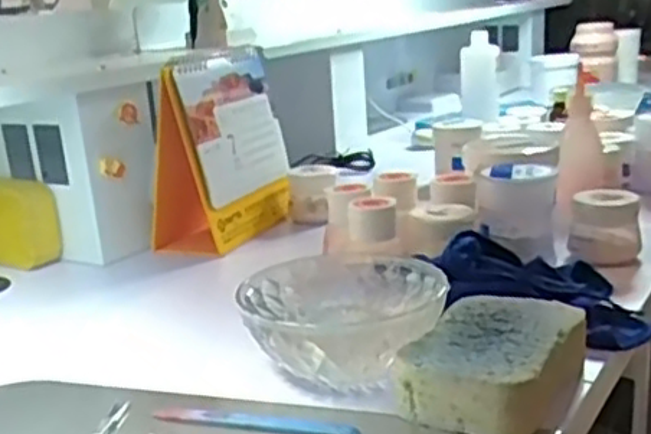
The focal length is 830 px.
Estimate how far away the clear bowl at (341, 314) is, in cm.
49.9
